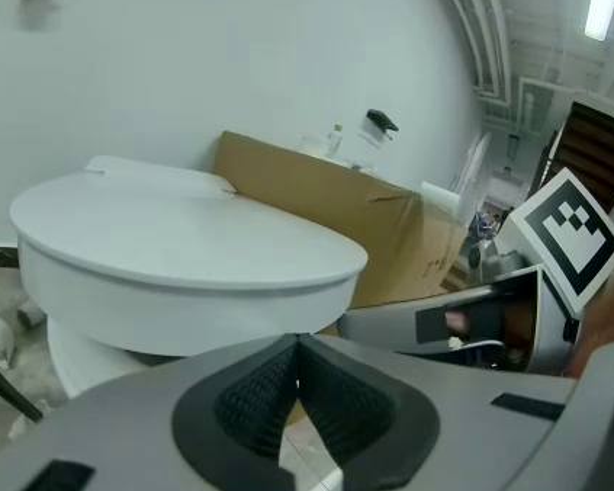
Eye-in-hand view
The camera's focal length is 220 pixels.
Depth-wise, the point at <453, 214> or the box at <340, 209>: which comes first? box at <340, 209>
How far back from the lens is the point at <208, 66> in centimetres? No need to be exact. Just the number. 60
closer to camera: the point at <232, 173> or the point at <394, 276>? point at <394, 276>
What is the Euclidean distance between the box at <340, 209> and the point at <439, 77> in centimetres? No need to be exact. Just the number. 218
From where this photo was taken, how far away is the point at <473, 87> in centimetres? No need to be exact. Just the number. 212
